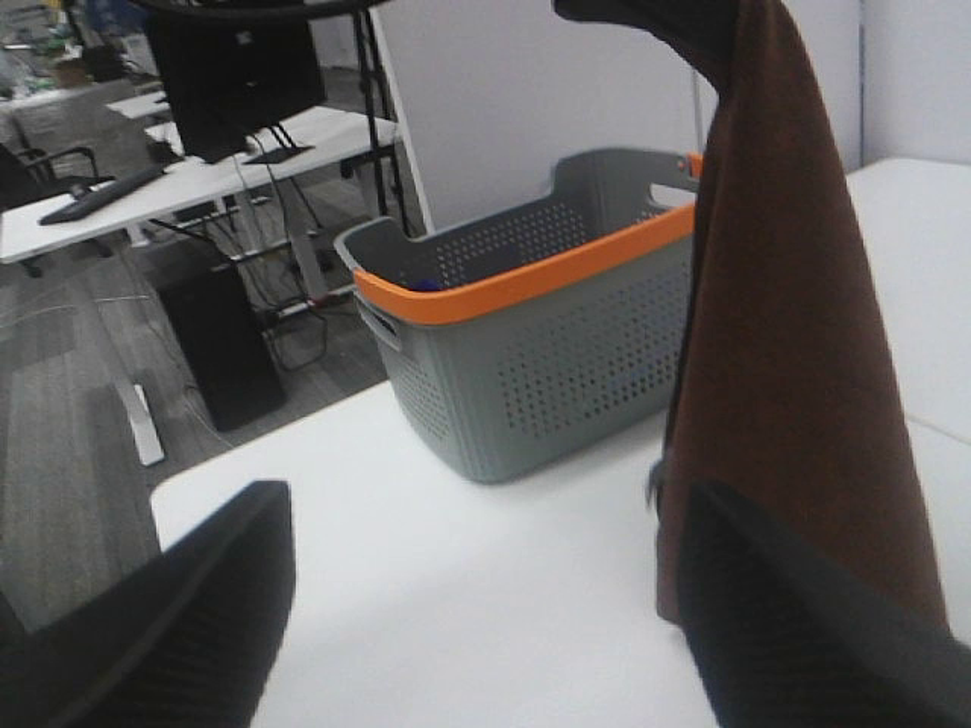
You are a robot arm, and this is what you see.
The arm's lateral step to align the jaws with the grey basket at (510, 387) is 0.9 inches right.
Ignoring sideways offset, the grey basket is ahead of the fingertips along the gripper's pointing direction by 14.2 inches.
